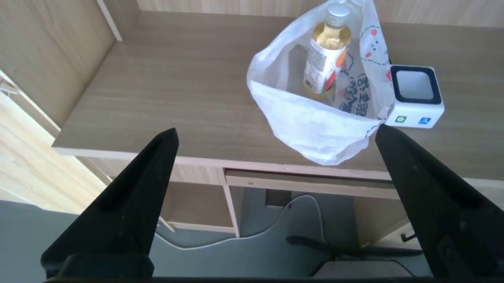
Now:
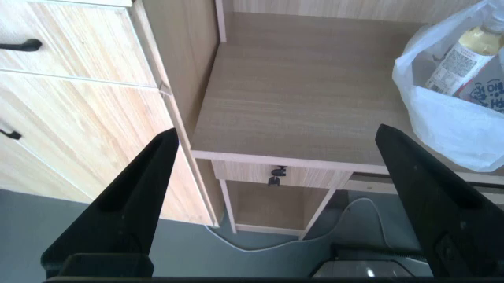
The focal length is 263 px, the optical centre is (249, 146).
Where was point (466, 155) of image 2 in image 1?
[308, 148]
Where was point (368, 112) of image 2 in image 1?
[239, 107]
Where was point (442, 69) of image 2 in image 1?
[307, 64]
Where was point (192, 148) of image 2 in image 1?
[54, 145]
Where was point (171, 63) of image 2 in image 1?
[12, 61]
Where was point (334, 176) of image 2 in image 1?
[208, 172]
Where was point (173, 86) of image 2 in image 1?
[22, 84]
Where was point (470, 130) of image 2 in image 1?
[304, 123]
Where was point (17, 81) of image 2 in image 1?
out of view
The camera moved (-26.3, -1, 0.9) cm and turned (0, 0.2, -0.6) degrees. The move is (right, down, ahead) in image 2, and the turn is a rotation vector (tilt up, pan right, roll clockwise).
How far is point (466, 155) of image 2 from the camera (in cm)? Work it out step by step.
Same point in image 1: (308, 148)
Lens distortion: small
Corrected for the turn = (308, 148) rotated by (0, -0.2, 0.6) degrees = (307, 149)
Parallax in x = 307 - 466 = -159 px
Pixels from centre = 307 - 249 = 58 px
Depth = (focal length × move right - pixels from centre × move ahead) / parallax = (263 × (-26.3) - 58 × 0.9) / (-159) = (-6916.9 - 52.2) / (-159) = -6969.1 / (-159) = 43.8 cm
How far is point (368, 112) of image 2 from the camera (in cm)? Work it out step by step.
Same point in image 1: (239, 107)
Lens distortion: small
Corrected for the turn = (239, 107) rotated by (0, -0.2, 0.6) degrees = (238, 107)
Parallax in x = 238 - 368 = -130 px
Pixels from centre = 238 - 249 = -11 px
Depth = (focal length × move right - pixels from centre × move ahead) / parallax = (263 × (-26.3) - (-11) × 0.9) / (-130) = (-6916.9 - (-9.9)) / (-130) = -6907 / (-130) = 53.1 cm
